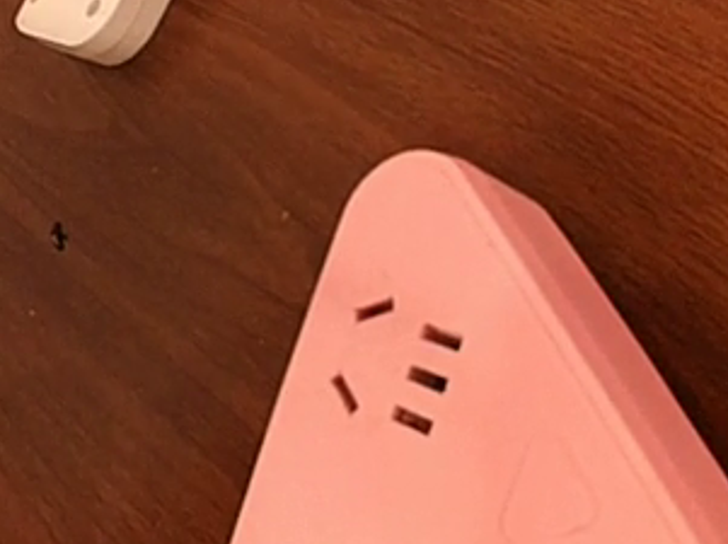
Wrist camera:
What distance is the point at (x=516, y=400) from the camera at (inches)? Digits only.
4.1
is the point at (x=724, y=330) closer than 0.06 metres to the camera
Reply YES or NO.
NO
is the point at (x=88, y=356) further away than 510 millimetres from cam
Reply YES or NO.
NO
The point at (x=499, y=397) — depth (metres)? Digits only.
0.107
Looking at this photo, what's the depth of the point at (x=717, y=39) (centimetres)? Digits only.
13.9
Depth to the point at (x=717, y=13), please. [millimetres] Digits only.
141
